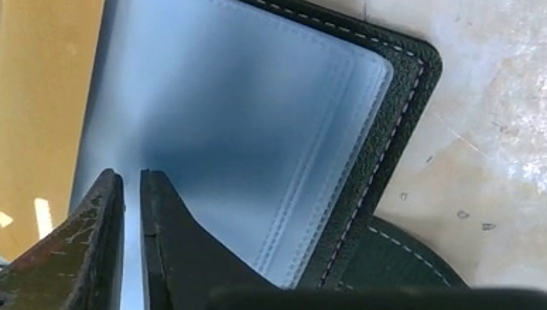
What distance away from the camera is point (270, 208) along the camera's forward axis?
0.476ft

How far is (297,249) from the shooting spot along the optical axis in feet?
0.486

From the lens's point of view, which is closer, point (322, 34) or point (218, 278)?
point (218, 278)

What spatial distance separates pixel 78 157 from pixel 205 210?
3.4 cm

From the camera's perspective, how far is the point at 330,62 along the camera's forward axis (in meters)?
0.131

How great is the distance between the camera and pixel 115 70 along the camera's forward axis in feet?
0.453

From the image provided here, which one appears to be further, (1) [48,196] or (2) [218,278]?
(1) [48,196]

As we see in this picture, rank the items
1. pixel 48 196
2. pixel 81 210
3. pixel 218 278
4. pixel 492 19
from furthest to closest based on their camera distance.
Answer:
1. pixel 48 196
2. pixel 492 19
3. pixel 81 210
4. pixel 218 278

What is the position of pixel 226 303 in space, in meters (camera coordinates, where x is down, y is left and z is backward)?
(0.009, 0.003, -0.037)

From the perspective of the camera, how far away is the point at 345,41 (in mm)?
130

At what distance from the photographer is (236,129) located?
0.139m

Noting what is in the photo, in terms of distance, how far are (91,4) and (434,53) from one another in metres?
0.074

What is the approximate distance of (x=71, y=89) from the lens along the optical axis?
0.139 metres

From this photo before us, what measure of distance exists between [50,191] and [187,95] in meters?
0.047

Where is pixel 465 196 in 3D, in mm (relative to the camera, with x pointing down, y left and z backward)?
(8, -41, -146)

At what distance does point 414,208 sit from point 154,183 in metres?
0.060

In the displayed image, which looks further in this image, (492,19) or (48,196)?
(48,196)

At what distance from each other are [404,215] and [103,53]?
79mm

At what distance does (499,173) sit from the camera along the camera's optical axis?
5.64 inches

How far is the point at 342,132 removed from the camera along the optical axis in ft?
0.446

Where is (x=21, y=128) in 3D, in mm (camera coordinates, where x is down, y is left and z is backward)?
(-6, 63, -146)

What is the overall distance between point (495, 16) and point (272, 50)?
45 mm

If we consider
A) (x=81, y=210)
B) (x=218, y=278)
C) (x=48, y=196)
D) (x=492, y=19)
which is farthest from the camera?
(x=48, y=196)
